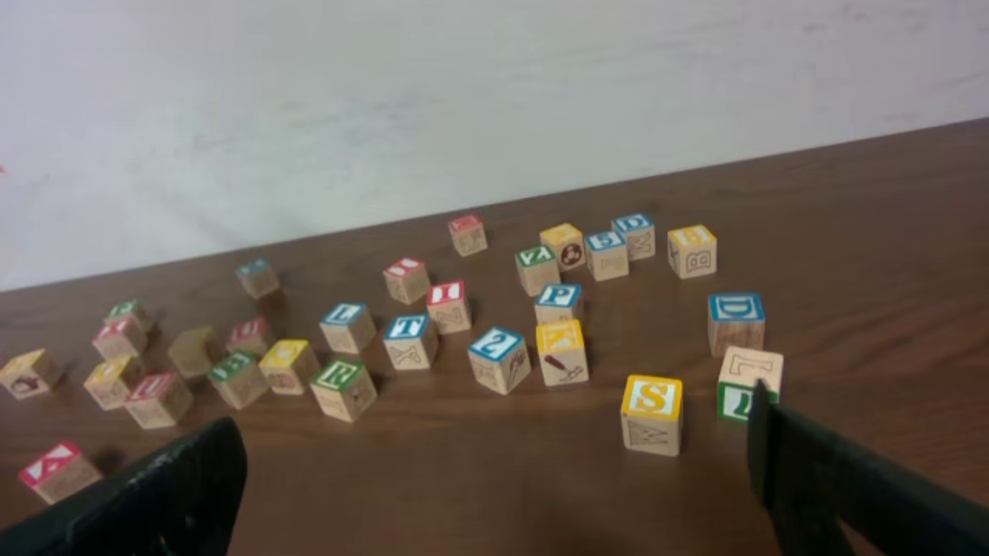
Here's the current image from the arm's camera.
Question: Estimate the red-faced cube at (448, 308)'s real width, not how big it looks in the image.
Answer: 31 millimetres

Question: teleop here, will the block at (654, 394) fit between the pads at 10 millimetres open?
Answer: no

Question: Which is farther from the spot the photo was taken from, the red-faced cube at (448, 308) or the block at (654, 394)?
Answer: the red-faced cube

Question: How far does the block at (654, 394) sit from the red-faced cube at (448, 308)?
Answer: 181 millimetres

